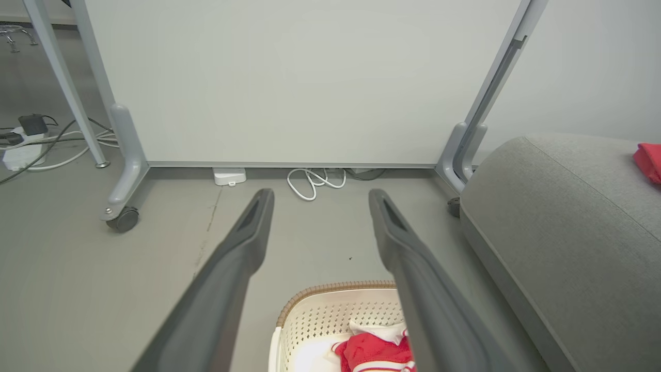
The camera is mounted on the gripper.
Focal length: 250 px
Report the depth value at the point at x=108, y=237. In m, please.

I'd estimate 0.573 meters.

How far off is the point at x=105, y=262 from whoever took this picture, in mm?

525 millimeters or so.

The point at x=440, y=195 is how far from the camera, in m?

Maybe 0.866 meters.

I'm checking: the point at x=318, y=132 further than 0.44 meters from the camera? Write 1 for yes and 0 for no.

1

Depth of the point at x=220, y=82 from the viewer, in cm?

About 59.4 centimeters from the camera.

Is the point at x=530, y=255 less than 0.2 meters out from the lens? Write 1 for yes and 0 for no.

0

